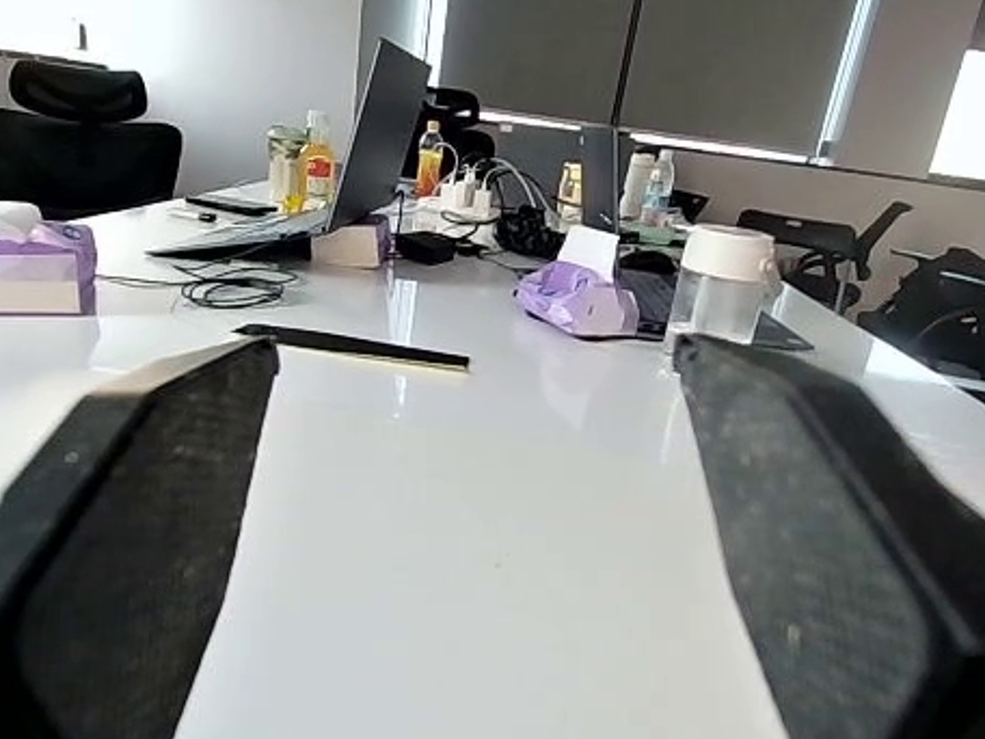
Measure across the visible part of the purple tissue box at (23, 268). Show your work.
Real size ≈ 6.1 cm
Endpoints: (23, 243), (23, 314)
Size in pixels = 314 - 243 = 71 px
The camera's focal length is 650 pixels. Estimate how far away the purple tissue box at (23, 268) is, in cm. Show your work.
Distance from the camera = focal length × real size / size in pixels = 650 × 6.1 / 71 = 55.8 cm
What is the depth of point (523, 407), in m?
0.529
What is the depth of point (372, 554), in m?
0.332
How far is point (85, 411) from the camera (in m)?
0.069
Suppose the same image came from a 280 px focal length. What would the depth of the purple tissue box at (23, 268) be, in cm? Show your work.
Distance from the camera = focal length × real size / size in pixels = 280 × 6.1 / 71 = 24.1 cm
